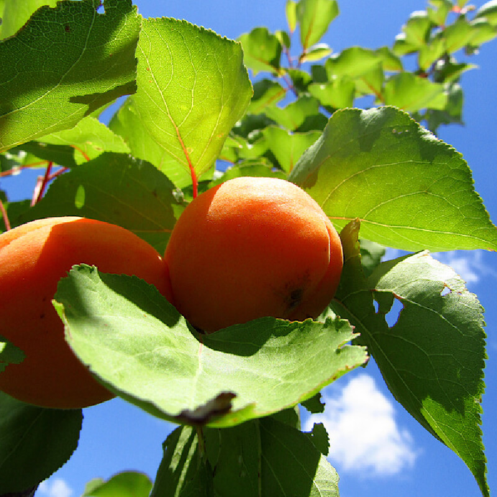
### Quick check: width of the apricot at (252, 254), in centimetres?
Roughly 4.7 centimeters

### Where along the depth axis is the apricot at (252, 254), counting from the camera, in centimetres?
Roughly 18.4 centimeters

